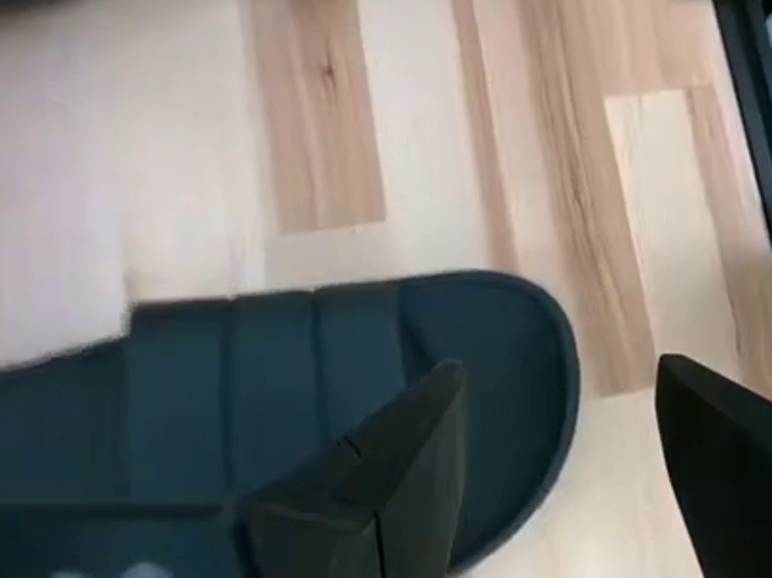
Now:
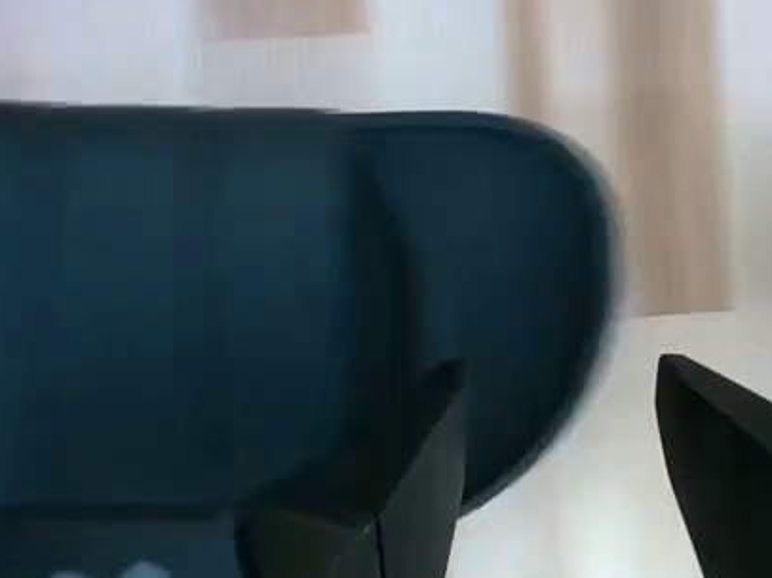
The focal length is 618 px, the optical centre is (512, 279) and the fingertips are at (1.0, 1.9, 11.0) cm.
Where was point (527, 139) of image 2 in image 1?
[505, 283]
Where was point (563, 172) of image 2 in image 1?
[532, 301]
